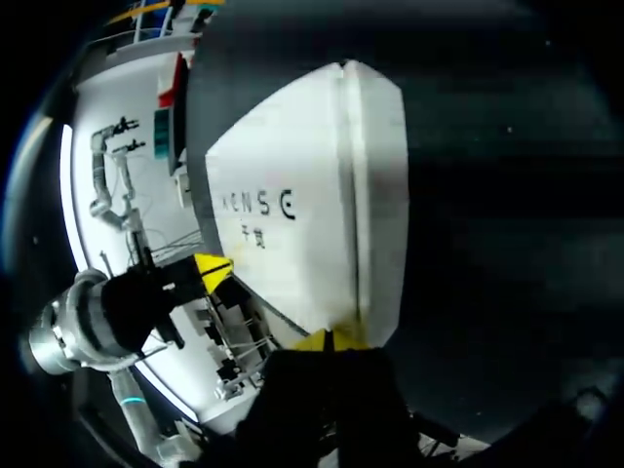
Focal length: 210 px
How far off is the box located at [303, 205] from whoever took this picture?
Answer:
3.3 inches.
Find the depth of the spot at pixel [326, 119].
Answer:
2.6 inches.
How far away does the spot at pixel [363, 241] sit from the point where this was shot?
Answer:
3.1 inches.
